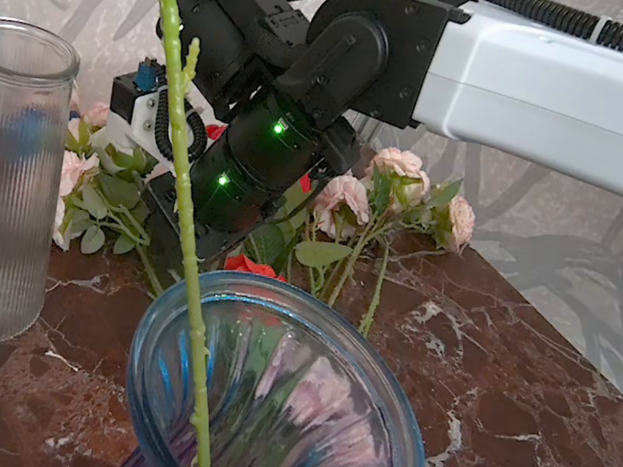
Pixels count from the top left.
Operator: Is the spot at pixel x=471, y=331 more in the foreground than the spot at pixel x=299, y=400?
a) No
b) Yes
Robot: a
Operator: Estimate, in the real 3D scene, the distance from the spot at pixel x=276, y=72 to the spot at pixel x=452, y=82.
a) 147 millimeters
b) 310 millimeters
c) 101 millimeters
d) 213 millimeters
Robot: c
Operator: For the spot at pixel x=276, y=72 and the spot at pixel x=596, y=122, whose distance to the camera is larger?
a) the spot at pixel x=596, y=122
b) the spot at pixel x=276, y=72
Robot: b
